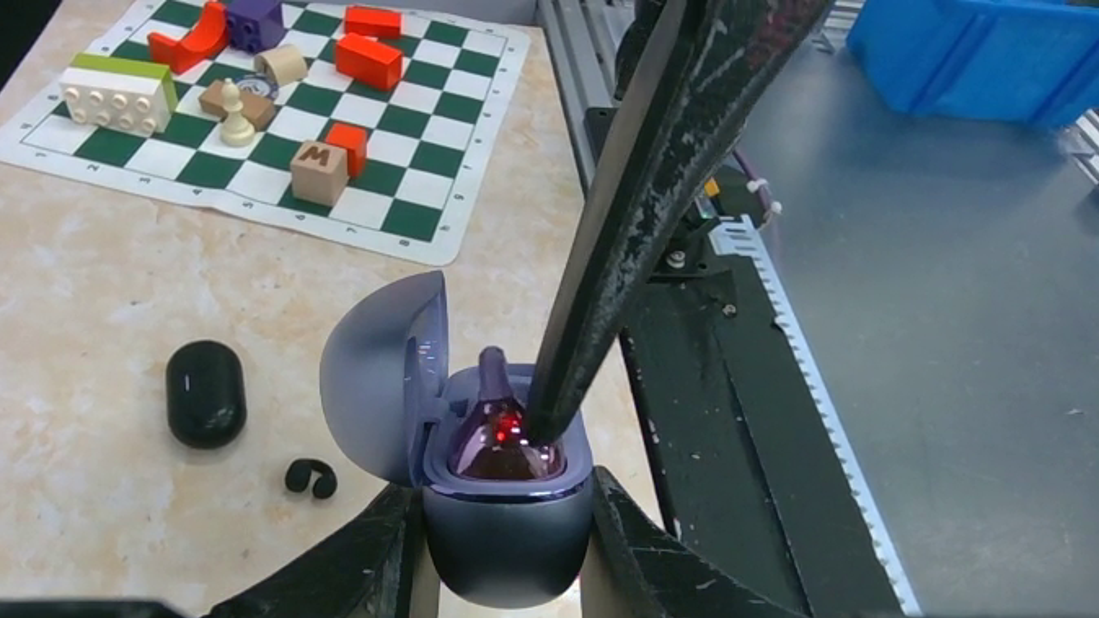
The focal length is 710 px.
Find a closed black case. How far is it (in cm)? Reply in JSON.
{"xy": [204, 392], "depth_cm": 37.2}
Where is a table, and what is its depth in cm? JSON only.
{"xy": [0, 489], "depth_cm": 34.8}
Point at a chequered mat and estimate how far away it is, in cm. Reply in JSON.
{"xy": [457, 196], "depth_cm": 52.5}
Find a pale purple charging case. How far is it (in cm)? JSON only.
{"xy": [506, 563], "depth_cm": 10.4}
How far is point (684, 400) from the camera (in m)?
0.443
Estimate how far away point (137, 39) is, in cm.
58.1
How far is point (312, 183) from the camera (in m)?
0.487
